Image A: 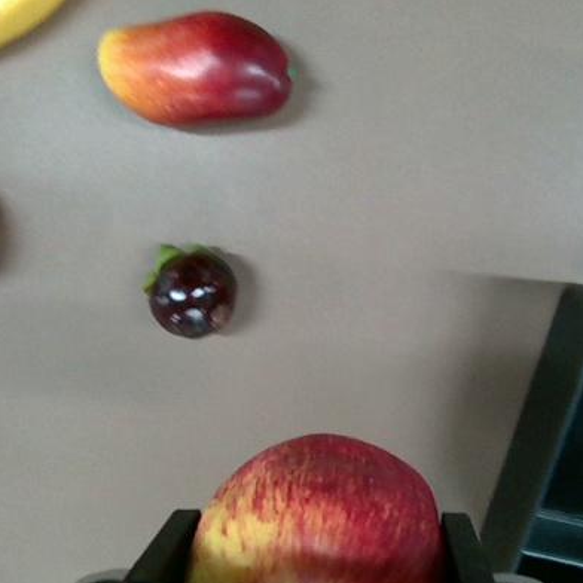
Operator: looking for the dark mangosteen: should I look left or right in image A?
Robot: Left
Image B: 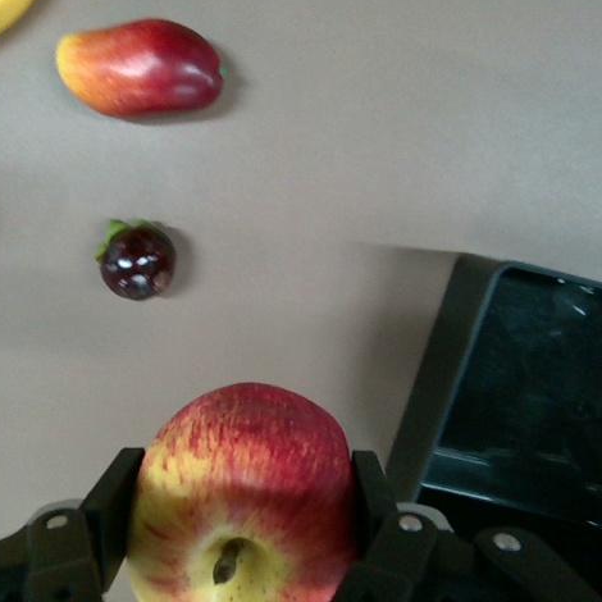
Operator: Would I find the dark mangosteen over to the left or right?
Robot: Left
